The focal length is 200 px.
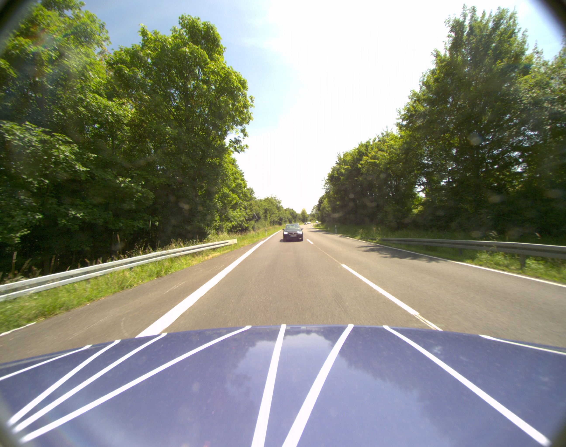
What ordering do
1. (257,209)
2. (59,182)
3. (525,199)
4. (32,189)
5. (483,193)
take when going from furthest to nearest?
(257,209) > (483,193) > (525,199) > (59,182) > (32,189)

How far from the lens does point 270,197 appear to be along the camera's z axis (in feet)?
255

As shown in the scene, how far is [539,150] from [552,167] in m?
1.28

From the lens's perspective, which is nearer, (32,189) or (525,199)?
(32,189)

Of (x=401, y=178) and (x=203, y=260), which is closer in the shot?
(x=203, y=260)

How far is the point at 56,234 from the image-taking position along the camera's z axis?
927 cm

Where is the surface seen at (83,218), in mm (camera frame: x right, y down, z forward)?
(-8760, -325, 8682)

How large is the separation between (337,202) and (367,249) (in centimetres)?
3810

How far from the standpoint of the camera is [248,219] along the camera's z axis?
39291mm

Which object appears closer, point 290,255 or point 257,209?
point 290,255

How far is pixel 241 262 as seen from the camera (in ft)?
29.9

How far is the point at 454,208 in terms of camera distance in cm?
1272

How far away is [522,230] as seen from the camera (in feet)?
31.6

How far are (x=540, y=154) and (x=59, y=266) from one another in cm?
2587

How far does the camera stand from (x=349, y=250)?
461 inches

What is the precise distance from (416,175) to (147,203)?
20554 millimetres

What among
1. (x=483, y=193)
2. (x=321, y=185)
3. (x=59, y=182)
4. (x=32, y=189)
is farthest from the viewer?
(x=321, y=185)

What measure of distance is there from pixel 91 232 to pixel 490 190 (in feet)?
73.5

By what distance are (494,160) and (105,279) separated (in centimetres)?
1781

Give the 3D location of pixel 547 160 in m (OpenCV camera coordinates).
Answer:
(11.70, -2.92, 8.84)

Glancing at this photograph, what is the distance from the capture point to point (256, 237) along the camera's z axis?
23952 millimetres

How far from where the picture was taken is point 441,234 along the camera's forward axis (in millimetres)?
13905

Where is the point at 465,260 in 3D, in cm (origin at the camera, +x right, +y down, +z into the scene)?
(671, 130, 736)
